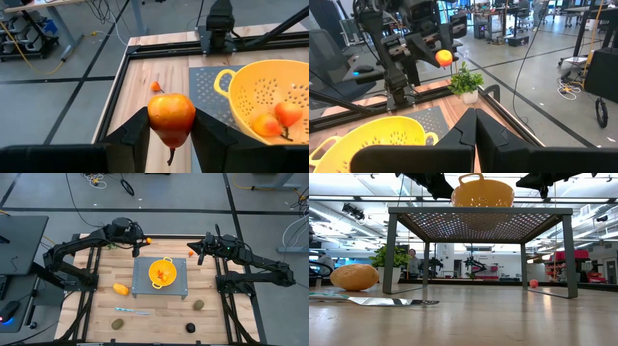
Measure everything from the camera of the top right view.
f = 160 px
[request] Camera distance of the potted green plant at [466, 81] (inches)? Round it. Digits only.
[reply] 25
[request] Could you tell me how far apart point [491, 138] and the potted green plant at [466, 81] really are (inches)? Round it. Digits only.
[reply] 22
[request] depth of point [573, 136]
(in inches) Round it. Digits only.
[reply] 59
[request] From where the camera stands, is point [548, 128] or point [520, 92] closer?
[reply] point [548, 128]
